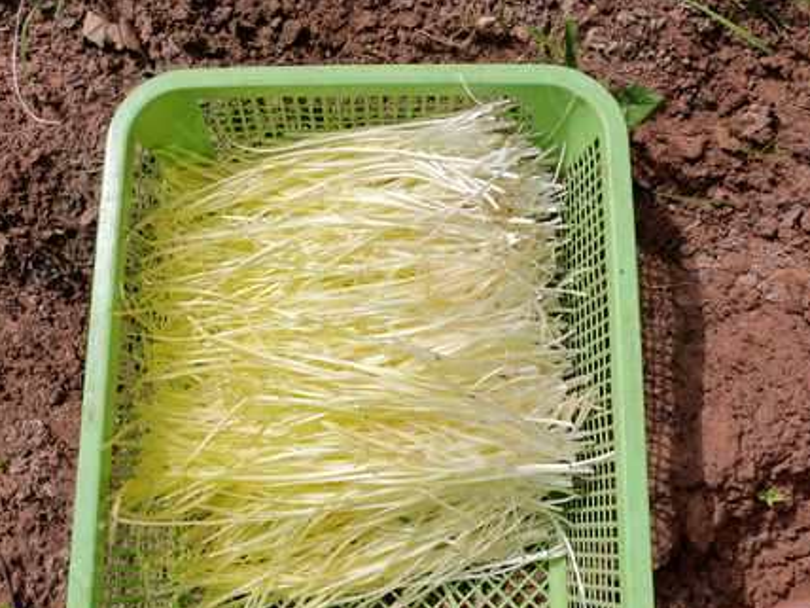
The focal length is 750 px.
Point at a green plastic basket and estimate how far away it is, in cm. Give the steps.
Location: (595, 321)
Edges: (106, 178), (640, 440)
Size in the image = √((640 - 106)² + (440 - 178)²) = 595 px
True size ≈ 35.6 cm
Depth = focal length · true size / size in the image = 750 · 35.6 / 595 = 44.9 cm
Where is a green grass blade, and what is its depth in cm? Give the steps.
Location: (570, 42)
Edges: (568, 10), (574, 69)
Size in the image = √((574 - 568)² + (69 - 10)²) = 59 px
True size ≈ 3.9 cm
Depth = focal length · true size / size in the image = 750 · 3.9 / 59 = 49.6 cm
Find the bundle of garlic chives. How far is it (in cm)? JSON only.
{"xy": [351, 370], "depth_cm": 42.8}
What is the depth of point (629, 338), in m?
0.41
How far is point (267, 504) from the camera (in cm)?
43.0
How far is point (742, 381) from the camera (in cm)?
48.6
